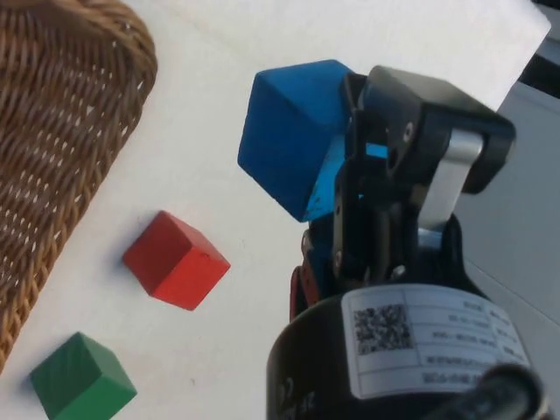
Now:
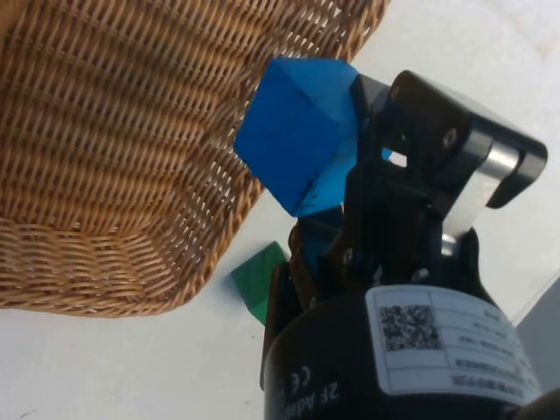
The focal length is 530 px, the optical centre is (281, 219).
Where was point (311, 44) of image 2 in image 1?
[66, 143]
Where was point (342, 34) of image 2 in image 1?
[98, 134]
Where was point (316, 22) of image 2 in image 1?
[68, 119]
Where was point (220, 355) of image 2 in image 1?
out of view
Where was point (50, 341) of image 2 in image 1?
out of view
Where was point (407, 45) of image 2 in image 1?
[191, 121]
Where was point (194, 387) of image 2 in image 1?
out of view
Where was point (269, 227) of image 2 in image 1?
[68, 321]
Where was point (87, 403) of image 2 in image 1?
out of view
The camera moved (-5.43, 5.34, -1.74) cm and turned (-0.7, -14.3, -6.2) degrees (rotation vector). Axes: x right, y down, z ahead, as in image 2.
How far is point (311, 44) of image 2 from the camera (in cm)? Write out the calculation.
Same point in image 1: (66, 143)
Lens distortion: small
Without the rotation = (66, 143) rotated by (0.7, 14.3, 6.2) degrees = (217, 127)
Shift in x = 217 − 311 = -94 px
Pixels from centre = 217 − 281 = -64 px
Depth = (focal length × move right − pixels from centre × move ahead) / shift = (530 × (-5.43) − (-64) × (-1.74)) / (-94) = (-2877.9 − 111.36) / (-94) = -2989.26 / (-94) = 31.8 cm
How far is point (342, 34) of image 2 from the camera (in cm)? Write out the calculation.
Same point in image 1: (98, 134)
Lens distortion: small
Without the rotation = (98, 134) rotated by (0.7, 14.3, 6.2) degrees = (246, 120)
Shift in x = 246 − 342 = -96 px
Pixels from centre = 246 − 281 = -35 px
Depth = (focal length × move right − pixels from centre × move ahead) / shift = (530 × (-5.43) − (-35) × (-1.74)) / (-96) = (-2877.9 − 60.9) / (-96) = -2938.8 / (-96) = 30.6 cm
